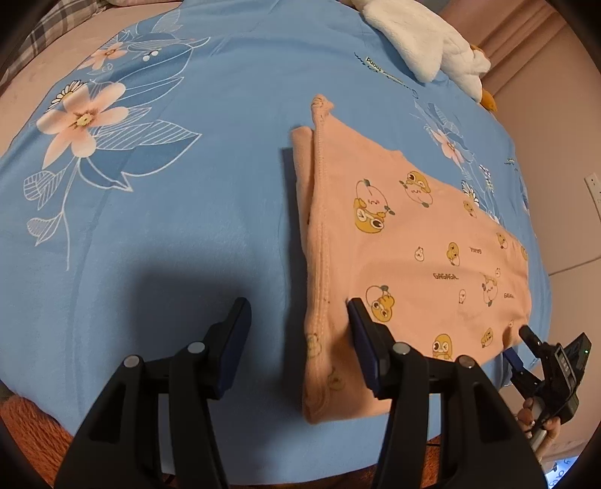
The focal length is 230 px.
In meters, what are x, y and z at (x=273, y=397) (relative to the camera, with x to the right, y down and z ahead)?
(-0.016, 0.084, 0.108)

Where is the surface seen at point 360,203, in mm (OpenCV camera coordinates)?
(41, -30, 156)

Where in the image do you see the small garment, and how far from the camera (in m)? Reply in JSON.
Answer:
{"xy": [406, 248], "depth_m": 0.163}

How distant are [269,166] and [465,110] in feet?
2.11

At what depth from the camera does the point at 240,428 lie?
94mm

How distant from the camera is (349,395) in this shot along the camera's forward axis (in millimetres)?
100

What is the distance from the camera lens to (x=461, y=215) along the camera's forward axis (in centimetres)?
21.6

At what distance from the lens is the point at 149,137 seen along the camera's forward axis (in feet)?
0.44

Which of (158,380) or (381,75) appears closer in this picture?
(158,380)

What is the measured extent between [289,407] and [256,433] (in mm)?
25

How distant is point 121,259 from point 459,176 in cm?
43.9

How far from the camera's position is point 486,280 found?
19.5cm

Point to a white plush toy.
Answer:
(425, 41)

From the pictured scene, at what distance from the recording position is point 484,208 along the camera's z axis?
0.31 m

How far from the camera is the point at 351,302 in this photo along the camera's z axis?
11.3 centimetres

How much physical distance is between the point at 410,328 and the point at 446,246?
9.2 centimetres

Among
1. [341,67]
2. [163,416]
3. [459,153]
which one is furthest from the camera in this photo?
[459,153]

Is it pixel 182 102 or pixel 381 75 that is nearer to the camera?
pixel 182 102

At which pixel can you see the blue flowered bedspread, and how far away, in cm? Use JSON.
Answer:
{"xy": [180, 233], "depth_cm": 12.3}

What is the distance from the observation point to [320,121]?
0.15 m
